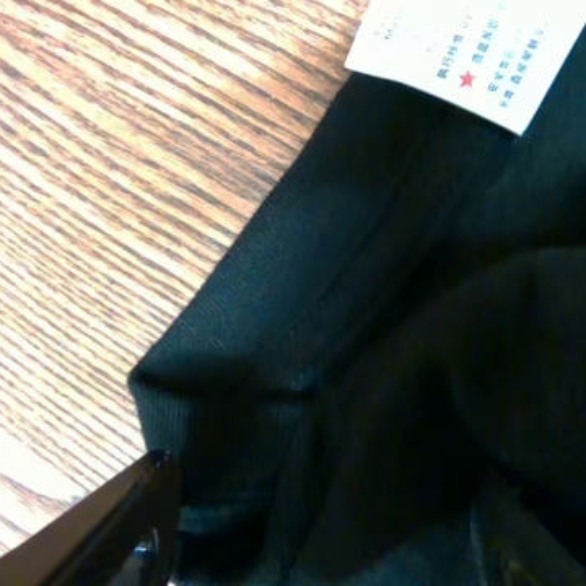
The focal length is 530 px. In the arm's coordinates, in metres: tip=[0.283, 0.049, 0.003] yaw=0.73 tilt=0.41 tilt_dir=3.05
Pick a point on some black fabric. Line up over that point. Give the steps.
Black fabric: pixel (489, 381)
Spot straight below the gripper: (328, 476)
Offset right in the picture: about 0.028 m
Offset up in the picture: about 0.021 m
Picture right, in the arm's axes = (cos(yaw), sin(yaw)) = (cos(0.73), sin(0.73)) = (0.745, 0.667)
Picture up, in the arm's axes = (-sin(yaw), cos(yaw)) = (-0.667, 0.745)
Move = offset right * picture right + offset up * picture up = 0.028 * (0.745, 0.667) + 0.021 * (-0.667, 0.745) = (0.007, 0.034) m
New position = tip + move = (0.283, 0.049) + (0.007, 0.034) = (0.290, 0.083) m
Length of the move = sqrt(0.007^2 + 0.034^2) = 0.035 m
Lined up before the move (within 0.02 m)? 0.035 >= 0.02, so no
